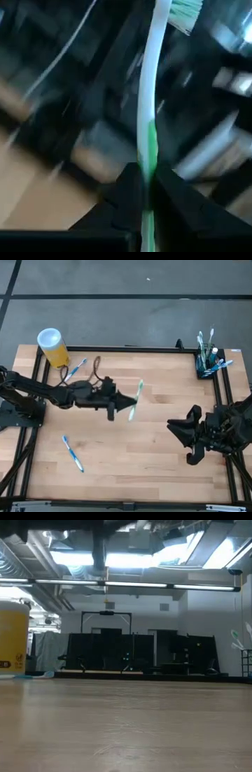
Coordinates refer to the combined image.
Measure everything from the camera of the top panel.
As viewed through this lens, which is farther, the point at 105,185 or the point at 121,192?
the point at 105,185

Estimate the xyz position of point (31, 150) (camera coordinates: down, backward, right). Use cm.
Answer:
(4.8, -55.4, -19.1)

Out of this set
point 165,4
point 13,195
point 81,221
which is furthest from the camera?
point 13,195

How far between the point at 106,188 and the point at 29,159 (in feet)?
0.557

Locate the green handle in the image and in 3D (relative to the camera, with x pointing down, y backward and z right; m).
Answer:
(148,133), at (0.003, -0.098, 0.008)

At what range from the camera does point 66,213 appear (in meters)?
0.488

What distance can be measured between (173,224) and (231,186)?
1.820ft

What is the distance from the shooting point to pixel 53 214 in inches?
18.27

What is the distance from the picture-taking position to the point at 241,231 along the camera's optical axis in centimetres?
5.7

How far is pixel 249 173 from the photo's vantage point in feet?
1.850

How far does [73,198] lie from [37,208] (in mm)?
100

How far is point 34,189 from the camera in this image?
0.479 m

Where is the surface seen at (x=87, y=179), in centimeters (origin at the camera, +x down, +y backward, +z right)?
(11.5, -58.7, -8.3)

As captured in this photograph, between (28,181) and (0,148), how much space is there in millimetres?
83

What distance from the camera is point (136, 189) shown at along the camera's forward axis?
3.16 inches

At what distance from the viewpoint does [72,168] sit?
58.2 centimetres

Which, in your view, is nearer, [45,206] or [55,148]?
[45,206]

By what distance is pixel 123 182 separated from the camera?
0.086 m
